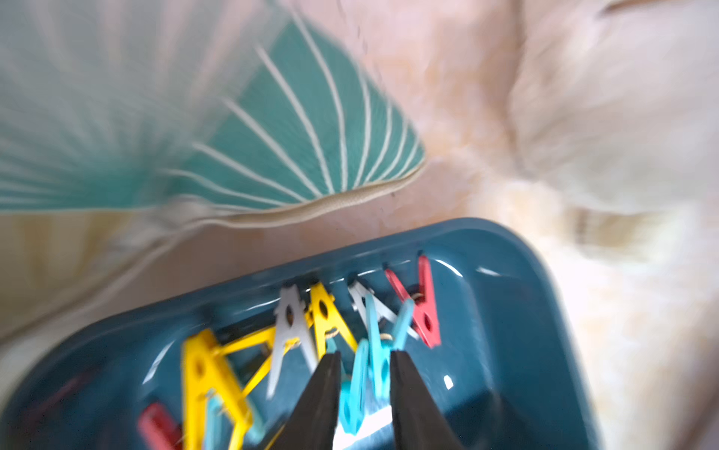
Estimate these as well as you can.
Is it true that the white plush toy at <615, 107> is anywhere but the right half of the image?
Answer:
no
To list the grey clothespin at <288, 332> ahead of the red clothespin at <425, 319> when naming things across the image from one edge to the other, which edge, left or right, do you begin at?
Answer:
left
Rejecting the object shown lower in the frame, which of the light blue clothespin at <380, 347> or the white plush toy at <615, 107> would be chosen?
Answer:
the white plush toy
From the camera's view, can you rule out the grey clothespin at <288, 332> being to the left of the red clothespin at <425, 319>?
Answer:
no
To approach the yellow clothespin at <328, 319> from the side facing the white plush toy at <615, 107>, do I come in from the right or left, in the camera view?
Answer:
right
